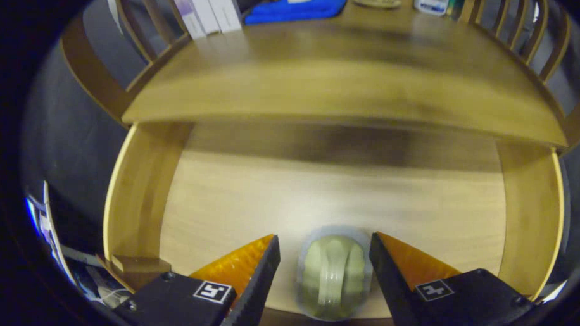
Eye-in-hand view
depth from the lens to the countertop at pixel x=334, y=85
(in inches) Somewhere near 5.4 in.
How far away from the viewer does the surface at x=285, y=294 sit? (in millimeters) Depth: 172 mm.
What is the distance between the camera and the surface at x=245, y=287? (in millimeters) 78 mm or so.
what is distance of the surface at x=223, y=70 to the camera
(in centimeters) 17.9 cm or so.
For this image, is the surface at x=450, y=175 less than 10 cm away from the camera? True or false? False.
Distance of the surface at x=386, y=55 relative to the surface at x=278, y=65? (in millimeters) Around 100 mm.
